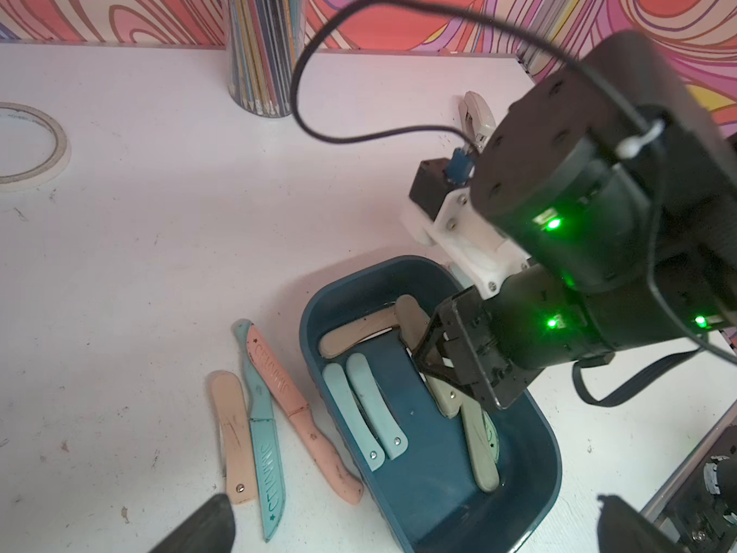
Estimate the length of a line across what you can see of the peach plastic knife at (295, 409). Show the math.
Actual size ~ 16.1 cm
Edge pixels: (246, 335), (357, 502)
Size in the image = sqrt((357 - 246)**2 + (502 - 335)**2) = 201 px
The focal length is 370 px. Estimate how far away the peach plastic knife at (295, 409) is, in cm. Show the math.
Depth = focal length * actual size / size in the image = 370 * 16.1 / 201 = 29.6 cm
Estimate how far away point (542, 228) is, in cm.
12.3
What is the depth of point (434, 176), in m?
0.226
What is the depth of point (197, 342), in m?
0.315
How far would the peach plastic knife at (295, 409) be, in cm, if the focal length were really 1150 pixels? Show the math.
Depth = focal length * actual size / size in the image = 1150 * 16.1 / 201 = 92.1 cm
